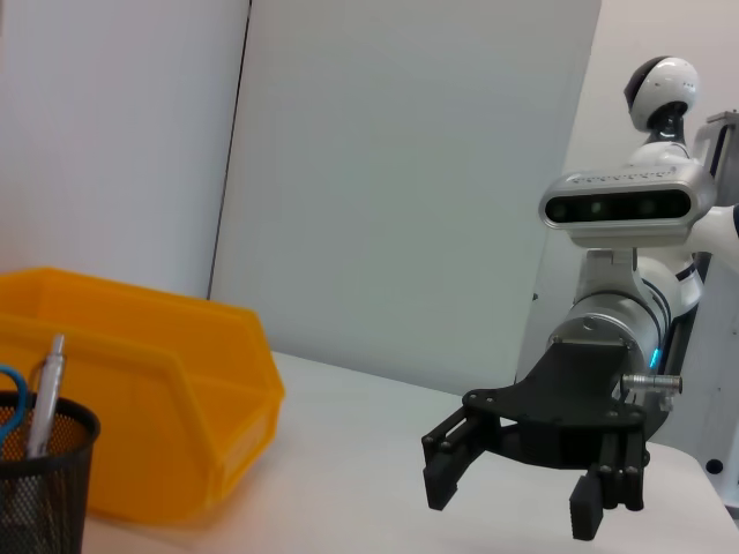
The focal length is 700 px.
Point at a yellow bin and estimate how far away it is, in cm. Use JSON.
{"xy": [140, 394], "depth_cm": 42.1}
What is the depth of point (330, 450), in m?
0.60
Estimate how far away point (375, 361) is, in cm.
85.3
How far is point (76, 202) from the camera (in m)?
0.60
